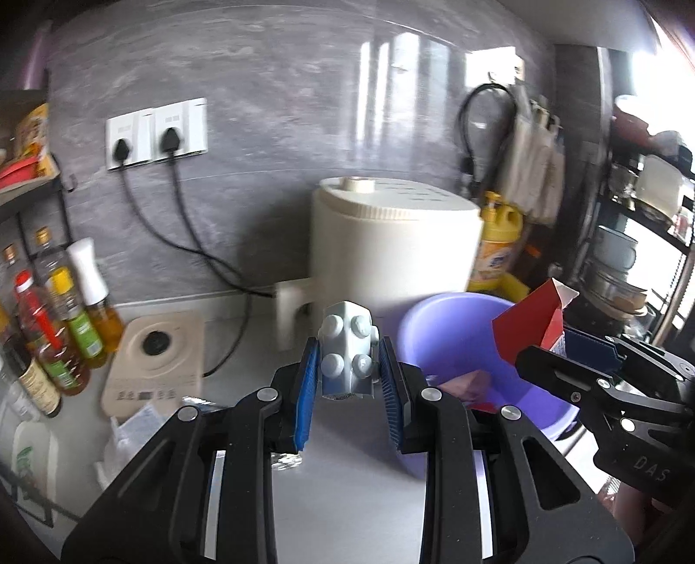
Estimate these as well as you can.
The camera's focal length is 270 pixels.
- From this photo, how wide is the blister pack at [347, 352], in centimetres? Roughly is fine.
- 2cm
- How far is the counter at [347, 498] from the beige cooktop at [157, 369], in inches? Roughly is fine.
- 12in
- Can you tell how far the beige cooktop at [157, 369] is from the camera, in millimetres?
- 307mm
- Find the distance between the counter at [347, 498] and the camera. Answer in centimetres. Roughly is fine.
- 22cm
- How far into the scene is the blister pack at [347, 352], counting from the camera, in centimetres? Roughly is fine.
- 11cm
